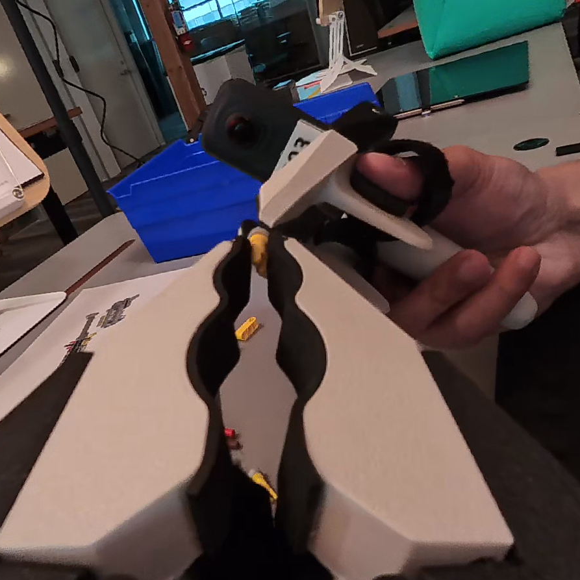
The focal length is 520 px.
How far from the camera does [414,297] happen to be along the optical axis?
241 mm

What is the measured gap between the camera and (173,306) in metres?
0.108

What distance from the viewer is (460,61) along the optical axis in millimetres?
1151

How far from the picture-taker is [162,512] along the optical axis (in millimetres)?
66

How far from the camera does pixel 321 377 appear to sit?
0.091 metres

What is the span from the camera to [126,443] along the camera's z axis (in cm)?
7.6

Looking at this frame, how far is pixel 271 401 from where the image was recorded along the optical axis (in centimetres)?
33.9

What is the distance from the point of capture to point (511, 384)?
26.4 centimetres
